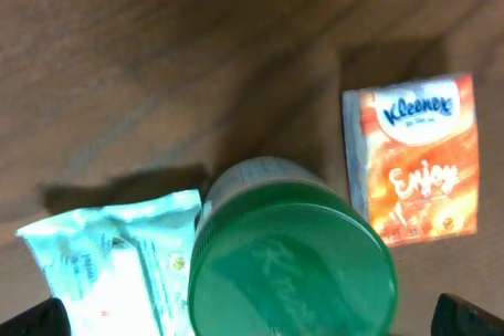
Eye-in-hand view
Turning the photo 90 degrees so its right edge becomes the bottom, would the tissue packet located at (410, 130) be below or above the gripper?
below

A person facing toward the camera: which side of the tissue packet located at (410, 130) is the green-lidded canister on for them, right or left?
right

